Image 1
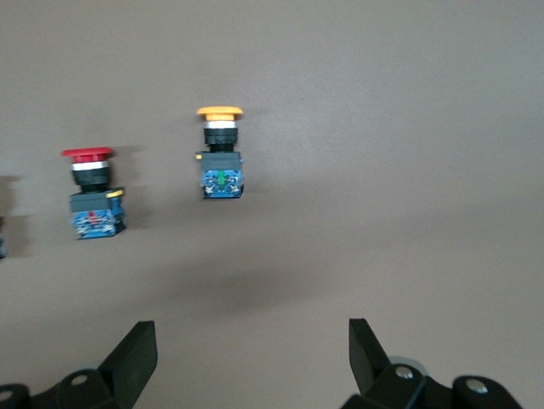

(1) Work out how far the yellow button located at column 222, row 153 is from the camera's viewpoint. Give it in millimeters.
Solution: 288 millimetres.
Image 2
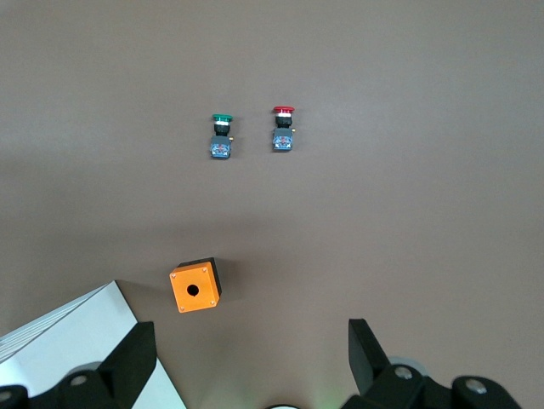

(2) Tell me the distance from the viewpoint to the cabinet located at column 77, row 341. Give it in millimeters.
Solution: 501 millimetres.
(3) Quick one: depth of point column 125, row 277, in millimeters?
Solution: 672 millimetres.
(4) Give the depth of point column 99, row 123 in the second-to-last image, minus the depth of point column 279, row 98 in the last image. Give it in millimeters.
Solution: -315 millimetres.
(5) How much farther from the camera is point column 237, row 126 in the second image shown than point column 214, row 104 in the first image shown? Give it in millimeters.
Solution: 321 millimetres.
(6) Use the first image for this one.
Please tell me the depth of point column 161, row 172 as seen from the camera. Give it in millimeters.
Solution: 309 millimetres.
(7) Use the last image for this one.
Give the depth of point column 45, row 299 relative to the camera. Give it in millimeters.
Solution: 683 millimetres.
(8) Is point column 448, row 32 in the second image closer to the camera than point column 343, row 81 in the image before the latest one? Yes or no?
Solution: No.
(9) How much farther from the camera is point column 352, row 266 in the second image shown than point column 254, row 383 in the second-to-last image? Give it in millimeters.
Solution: 311 millimetres.
